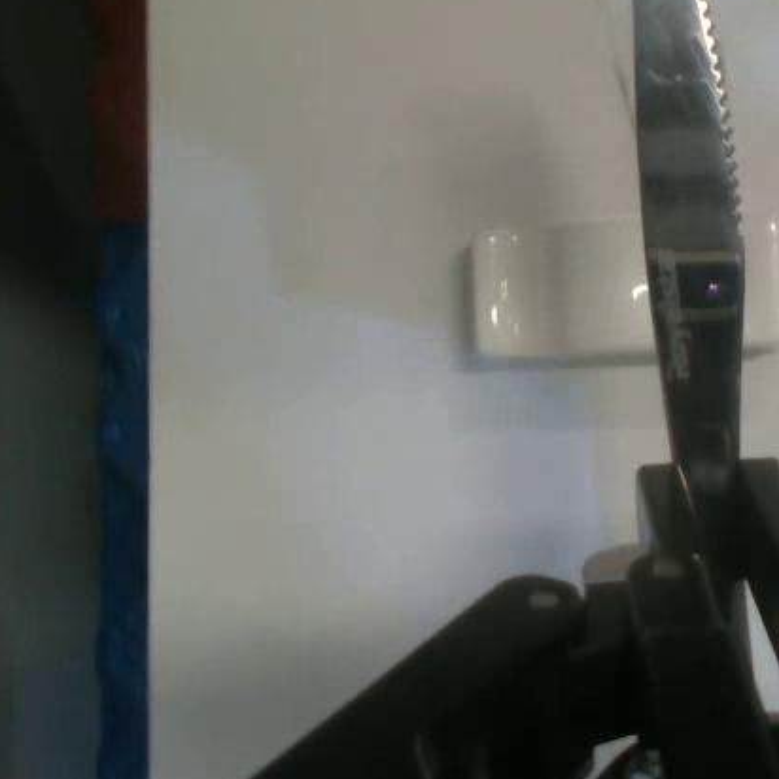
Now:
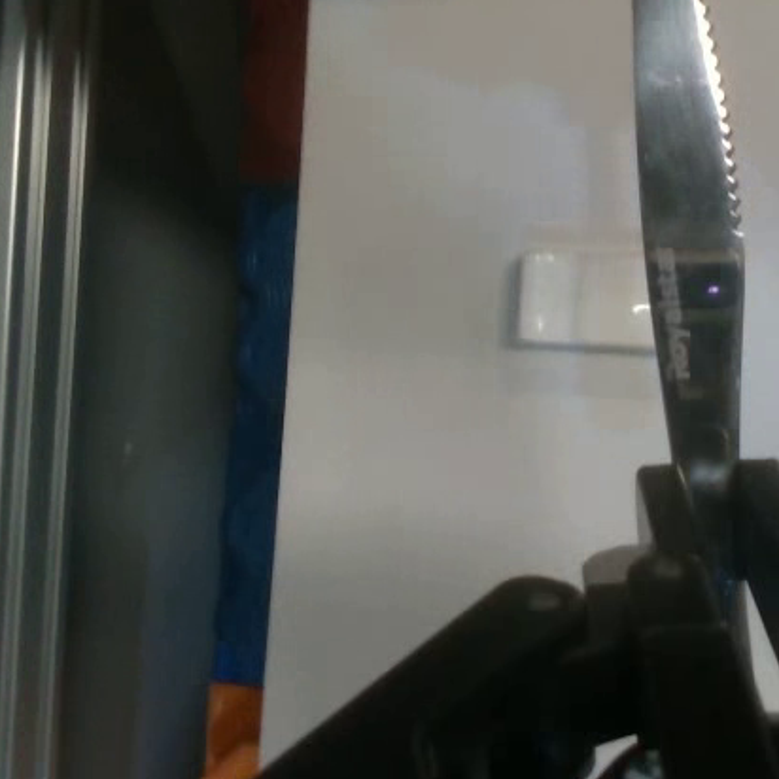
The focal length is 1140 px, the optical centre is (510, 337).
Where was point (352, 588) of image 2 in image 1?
[266, 741]
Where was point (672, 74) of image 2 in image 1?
moved
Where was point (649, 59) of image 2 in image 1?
moved
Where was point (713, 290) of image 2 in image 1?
moved
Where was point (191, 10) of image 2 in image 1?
[13, 7]
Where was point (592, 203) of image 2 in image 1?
[563, 165]
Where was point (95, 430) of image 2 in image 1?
out of view
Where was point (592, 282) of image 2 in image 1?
[576, 271]
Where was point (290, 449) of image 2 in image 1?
[162, 548]
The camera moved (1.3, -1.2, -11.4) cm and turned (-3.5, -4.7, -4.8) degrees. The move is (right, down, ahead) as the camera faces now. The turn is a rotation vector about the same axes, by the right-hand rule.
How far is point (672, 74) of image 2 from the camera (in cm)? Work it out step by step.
Same point in image 1: it moved, so can't triangulate
Estimated depth ≈ 17.0 cm
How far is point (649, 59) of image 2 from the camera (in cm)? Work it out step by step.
Same point in image 1: it moved, so can't triangulate
Estimated depth ≈ 17.0 cm
